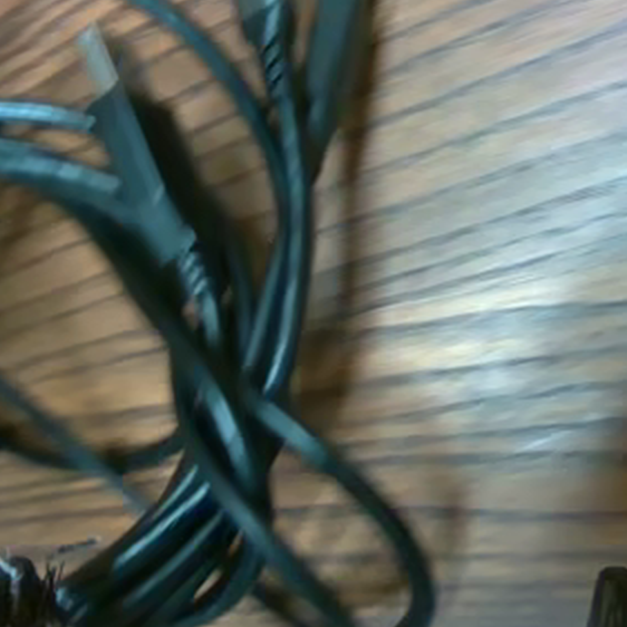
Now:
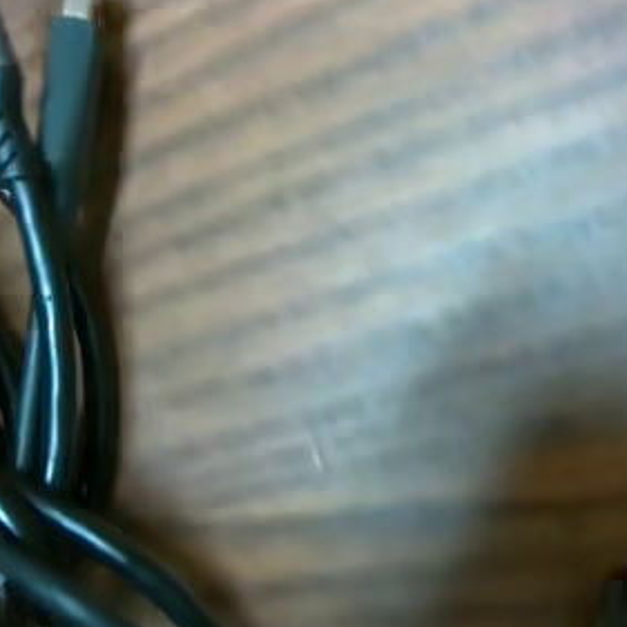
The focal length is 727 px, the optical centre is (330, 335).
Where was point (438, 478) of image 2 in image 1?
[535, 286]
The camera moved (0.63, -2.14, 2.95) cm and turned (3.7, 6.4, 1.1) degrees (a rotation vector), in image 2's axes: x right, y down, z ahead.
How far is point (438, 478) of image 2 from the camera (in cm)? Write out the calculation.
In image 1: (535, 286)
Lens distortion: small
Without the rotation = (535, 286) rotated by (-3.7, -6.4, -1.1) degrees = (449, 331)
Parallax in y = 331 − 478 = -147 px
Pixels from centre = 331 − 335 = -4 px
Depth = (focal length × move down − pixels from centre × move ahead) ÷ parallax = (727 × (-2.14) − (-4) × 2.95) ÷ (-147) = (-1555.78 − (-11.8)) ÷ (-147) = -1543.98 ÷ (-147) = 10.5 cm
